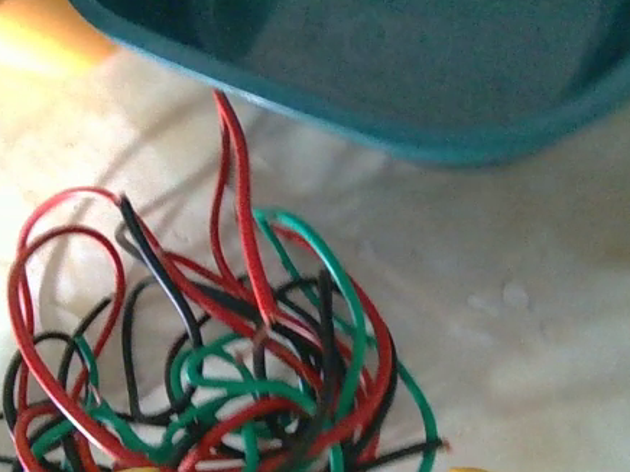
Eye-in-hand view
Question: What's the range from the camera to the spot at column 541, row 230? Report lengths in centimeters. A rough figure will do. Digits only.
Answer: 17

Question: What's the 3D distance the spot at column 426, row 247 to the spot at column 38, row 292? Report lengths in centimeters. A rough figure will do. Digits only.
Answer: 15

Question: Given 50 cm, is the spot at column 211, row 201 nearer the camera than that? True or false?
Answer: true

